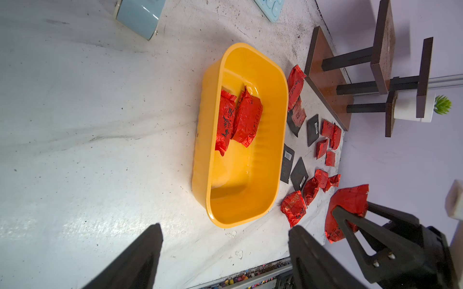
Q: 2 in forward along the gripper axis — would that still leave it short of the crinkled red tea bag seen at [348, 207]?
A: yes
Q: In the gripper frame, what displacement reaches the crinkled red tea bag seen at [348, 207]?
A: right: 16.1 cm; down: 8.3 cm; forward: 9.4 cm
